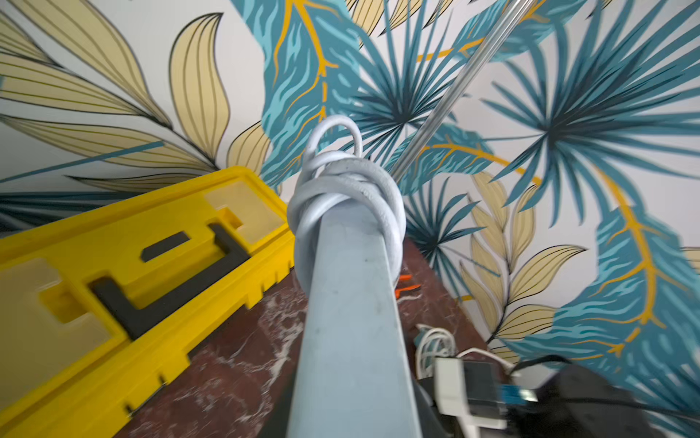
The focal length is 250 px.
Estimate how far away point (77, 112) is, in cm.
31.2
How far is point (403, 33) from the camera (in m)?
0.505
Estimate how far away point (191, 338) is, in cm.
24.2
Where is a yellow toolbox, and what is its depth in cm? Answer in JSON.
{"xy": [127, 279], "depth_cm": 22.9}
